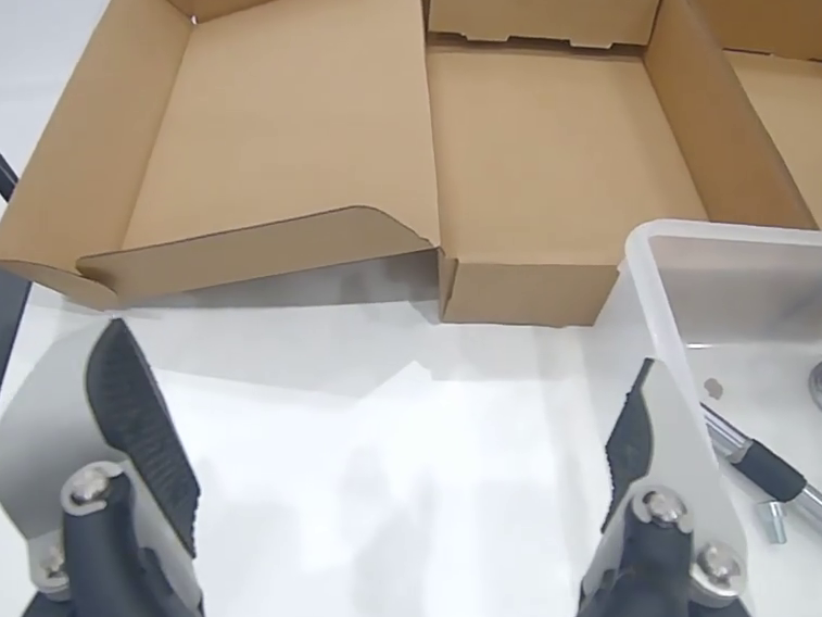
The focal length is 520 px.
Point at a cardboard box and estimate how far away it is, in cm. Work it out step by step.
Position in the image: (241, 123)
Edge pixels: (40, 139), (423, 68)
Apparent size = sqrt((423 - 40)**2 + (139 - 68)**2) = 390 px
True size ~ 25.0 cm
Depth = focal length * true size / apparent size = 520 * 25.0 / 390 = 33.3 cm
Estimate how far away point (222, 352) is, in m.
0.319
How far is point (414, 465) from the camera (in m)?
0.284
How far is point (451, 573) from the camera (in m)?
0.259
